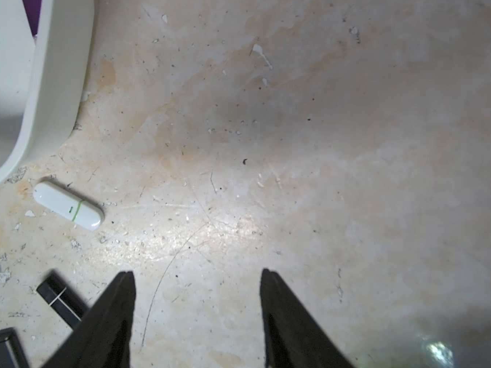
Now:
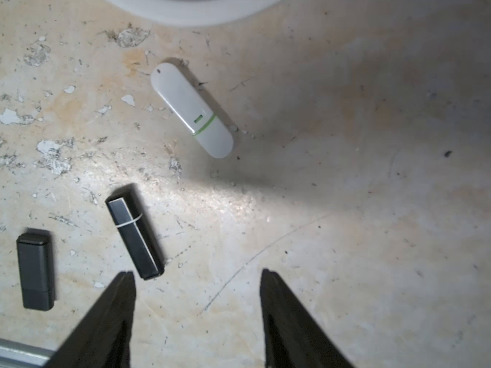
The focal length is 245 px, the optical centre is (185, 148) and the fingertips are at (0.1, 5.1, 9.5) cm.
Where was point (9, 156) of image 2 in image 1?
out of view
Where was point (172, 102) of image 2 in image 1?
[51, 206]
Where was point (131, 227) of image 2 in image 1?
[58, 302]
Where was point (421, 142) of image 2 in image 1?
[222, 161]
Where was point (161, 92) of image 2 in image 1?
[42, 202]
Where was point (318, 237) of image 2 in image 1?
[192, 255]
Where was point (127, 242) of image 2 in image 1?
[61, 315]
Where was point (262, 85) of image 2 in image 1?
[106, 169]
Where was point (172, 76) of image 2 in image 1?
[45, 190]
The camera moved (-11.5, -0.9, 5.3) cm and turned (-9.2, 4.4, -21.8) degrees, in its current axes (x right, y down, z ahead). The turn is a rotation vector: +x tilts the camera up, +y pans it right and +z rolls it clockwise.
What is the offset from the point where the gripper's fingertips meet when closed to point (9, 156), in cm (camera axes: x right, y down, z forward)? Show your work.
In image 1: out of view, so can't triangulate
Estimated depth ≈ 15.4 cm
Right of the camera = (x − centre x) × depth / focal length = (9 − 185) × 15.4 / 245 = -11.1 cm
Down from the camera = (y − centre y) × depth / focal length = (156 − 148) × 15.4 / 245 = 0.5 cm
From the fingertips = (right, down, depth) − fingertips = (-11.1, 0.5, 15.4) − (0.1, 5.1, 9.5) = (-11.2, -4.6, 5.9) cm
Would the fingertips close on that exact spot? no
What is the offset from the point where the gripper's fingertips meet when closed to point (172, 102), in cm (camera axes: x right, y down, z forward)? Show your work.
In image 1: (51, 206)
Lens distortion: small
Corrected for the turn = (51, 206) rotated by (9.2, -4.4, 21.8) degrees = (22, 109)
Shift in x = 22 − 172 = -150 px
Pixels from centre = 22 − 185 = -163 px
Depth = (focal length × move right − pixels from centre × move ahead) / shift = (245 × (-11.5) − (-163) × 5.3) / (-150) = (-2817.5 − (-863.9)) / (-150) = -1953.6 / (-150) = 13.0 cm
Right of the camera ≈ -0.7 cm
Down from the camera ≈ -2.3 cm
From the fingertips = (right, down, depth) − fingertips = (-0.7, -2.3, 13.0) − (0.1, 5.1, 9.5) = (-0.8, -7.4, 3.5) cm
Would the fingertips close on that exact spot? no
